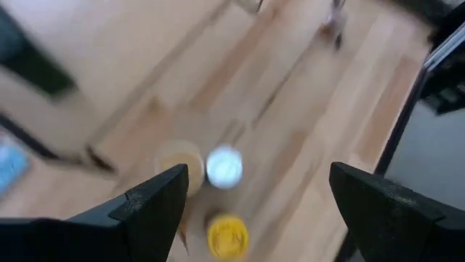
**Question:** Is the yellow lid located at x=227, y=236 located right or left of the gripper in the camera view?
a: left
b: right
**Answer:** a

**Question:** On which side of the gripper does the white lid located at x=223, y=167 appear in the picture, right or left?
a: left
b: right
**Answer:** a

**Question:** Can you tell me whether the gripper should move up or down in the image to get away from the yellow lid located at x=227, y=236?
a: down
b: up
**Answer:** b

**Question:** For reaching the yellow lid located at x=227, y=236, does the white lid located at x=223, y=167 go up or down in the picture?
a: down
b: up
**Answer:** a

